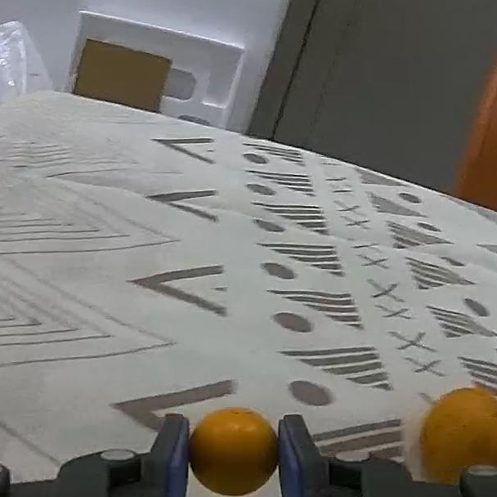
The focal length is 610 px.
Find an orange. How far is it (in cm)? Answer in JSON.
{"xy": [231, 445], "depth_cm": 13.1}
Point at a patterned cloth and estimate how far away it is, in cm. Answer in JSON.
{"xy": [77, 272], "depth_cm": 26.7}
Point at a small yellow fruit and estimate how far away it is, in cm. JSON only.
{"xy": [467, 427], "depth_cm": 20.7}
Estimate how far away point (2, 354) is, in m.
0.211
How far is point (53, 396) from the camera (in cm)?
20.3
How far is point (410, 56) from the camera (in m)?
1.549
